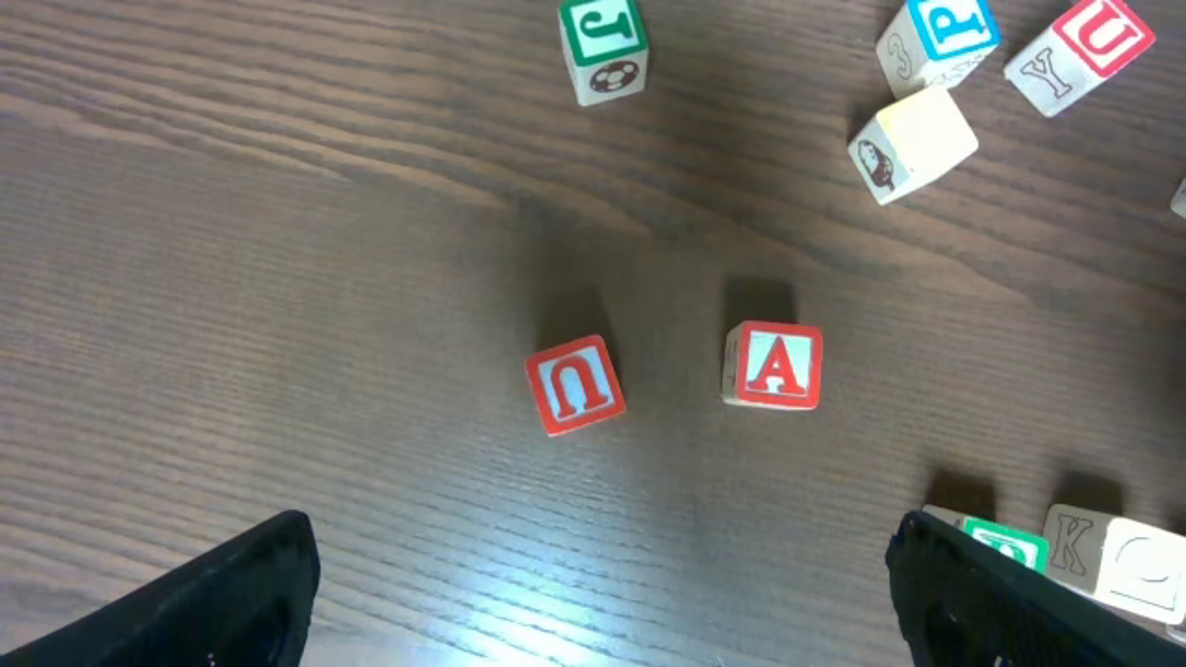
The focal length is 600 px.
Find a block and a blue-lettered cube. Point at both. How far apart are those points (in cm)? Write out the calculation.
Block: pixel (569, 369), depth ≈ 21.9 cm
Blue-lettered cube: pixel (940, 37), depth ≈ 23.2 cm
Gap across the image ≈ 19.3 cm
Depth gap = 23.2 - 21.9 = 1.3 cm
Total distance = sqrt(gap across the image^2 + depth gap^2) = sqrt(19.3^2 + 1.3^2) = 19.3 cm
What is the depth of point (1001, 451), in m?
0.24
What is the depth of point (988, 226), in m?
0.25
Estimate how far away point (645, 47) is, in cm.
23.5
